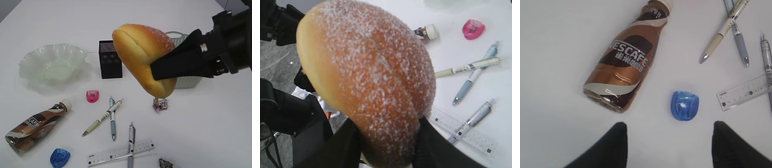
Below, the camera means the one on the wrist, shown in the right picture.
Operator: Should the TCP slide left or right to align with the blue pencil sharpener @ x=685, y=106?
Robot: right
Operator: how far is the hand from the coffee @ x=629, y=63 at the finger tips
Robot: 146 mm
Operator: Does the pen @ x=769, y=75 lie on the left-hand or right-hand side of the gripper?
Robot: right
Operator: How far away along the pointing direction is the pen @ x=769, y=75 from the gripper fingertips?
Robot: 250 mm
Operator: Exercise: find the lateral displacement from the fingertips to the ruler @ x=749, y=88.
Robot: right 129 mm
